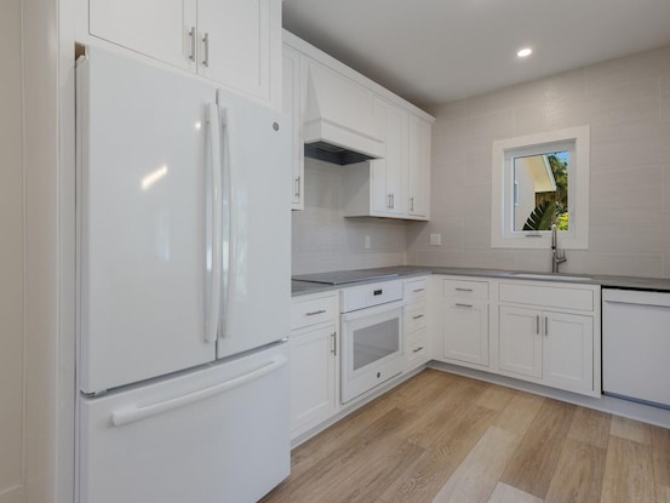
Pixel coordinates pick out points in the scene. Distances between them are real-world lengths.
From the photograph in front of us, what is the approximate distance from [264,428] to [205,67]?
155cm

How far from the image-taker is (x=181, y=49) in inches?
55.7

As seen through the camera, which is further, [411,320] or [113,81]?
[411,320]

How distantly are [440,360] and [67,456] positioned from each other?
268cm

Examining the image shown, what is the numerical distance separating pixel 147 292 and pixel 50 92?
72 cm

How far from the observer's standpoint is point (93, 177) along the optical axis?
3.54ft

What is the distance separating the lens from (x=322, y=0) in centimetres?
213

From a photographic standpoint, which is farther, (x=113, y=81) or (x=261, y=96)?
(x=261, y=96)

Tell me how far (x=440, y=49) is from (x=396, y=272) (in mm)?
1726

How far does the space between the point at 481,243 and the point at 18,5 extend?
345cm

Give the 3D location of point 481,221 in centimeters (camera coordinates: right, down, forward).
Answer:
(141, -29, 343)

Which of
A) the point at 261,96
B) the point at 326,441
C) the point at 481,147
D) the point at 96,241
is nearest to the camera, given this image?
the point at 96,241

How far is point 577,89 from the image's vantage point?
2.91 meters

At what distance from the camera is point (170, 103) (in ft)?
4.04

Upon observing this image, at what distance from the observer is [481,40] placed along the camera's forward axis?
2515mm

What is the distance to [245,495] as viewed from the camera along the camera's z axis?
4.87ft

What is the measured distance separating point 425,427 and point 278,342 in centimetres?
121

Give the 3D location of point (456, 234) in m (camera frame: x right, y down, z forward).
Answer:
(1.22, -0.17, 3.58)

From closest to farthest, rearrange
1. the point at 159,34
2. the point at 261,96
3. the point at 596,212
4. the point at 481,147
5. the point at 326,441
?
the point at 159,34 → the point at 261,96 → the point at 326,441 → the point at 596,212 → the point at 481,147

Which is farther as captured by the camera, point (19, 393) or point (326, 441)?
point (326, 441)

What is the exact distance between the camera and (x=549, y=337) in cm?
256

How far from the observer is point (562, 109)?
2.98 metres

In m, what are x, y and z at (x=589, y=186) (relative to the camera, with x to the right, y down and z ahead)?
(2.06, -0.53, 2.88)
